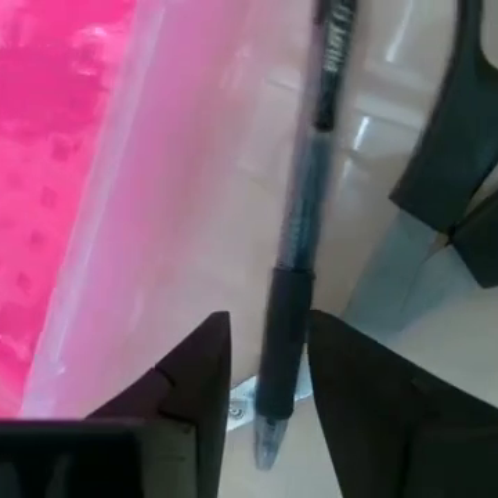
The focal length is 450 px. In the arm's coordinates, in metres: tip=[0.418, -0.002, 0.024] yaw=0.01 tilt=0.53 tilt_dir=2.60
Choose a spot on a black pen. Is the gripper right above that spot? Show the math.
Black pen: at (288, 305)
Where the gripper would land: (279, 321)
Error right in the picture ≈ 0.002 m
Error up in the picture ≈ 0.004 m
Picture right, in the arm's axes = (cos(yaw), sin(yaw)) = (cos(0.01), sin(0.01)) = (1.000, 0.010)
Picture up, in the arm's axes = (-sin(yaw), cos(yaw)) = (-0.010, 1.000)
Move = error right · picture right + error up · picture up = 0.002 · (1.000, 0.010) + 0.004 · (-0.010, 1.000) = (0.002, 0.004) m
New position = tip + move = (0.418, -0.002) + (0.002, 0.004) = (0.420, 0.002) m
Distance to move = √(0.002² + 0.004²) = 0.004 m
Lined up (within 0.02 m)? 0.004 < 0.02, so yes
